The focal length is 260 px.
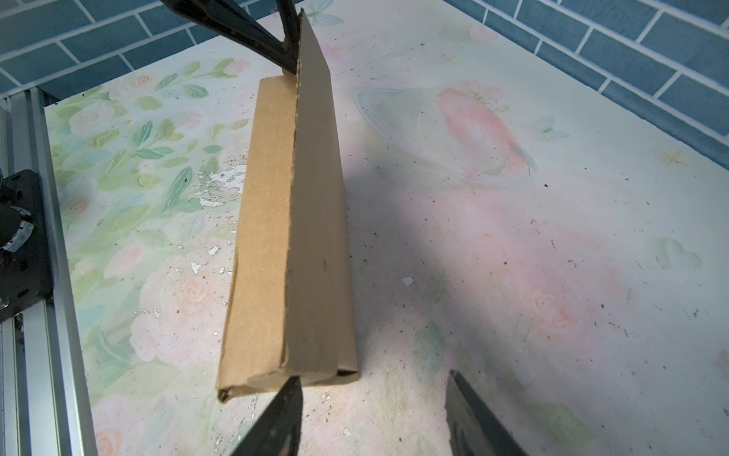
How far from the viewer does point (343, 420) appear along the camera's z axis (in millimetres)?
223

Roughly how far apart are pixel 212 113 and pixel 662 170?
24.60 inches

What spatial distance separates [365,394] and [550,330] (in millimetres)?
185

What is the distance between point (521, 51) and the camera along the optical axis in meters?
0.435

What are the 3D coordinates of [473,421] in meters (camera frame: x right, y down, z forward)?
(0.028, 0.046, 0.070)

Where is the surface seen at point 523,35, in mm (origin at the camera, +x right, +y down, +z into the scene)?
(273, -341, 461)

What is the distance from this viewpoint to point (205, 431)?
0.224 m

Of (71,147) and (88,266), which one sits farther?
(71,147)

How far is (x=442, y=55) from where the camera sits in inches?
17.25

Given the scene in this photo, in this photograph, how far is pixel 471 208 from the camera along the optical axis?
1.011 feet

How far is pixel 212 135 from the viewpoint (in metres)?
0.378

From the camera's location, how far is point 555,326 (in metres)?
0.249

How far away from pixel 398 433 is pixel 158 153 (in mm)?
447

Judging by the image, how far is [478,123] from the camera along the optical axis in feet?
1.206

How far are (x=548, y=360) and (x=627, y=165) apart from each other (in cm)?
26.9

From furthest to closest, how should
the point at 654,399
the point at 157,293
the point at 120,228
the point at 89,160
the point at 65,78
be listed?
the point at 65,78 > the point at 89,160 > the point at 120,228 > the point at 157,293 > the point at 654,399

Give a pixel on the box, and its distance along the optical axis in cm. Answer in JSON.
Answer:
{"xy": [260, 236], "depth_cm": 12.5}

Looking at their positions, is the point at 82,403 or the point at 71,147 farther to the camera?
the point at 71,147
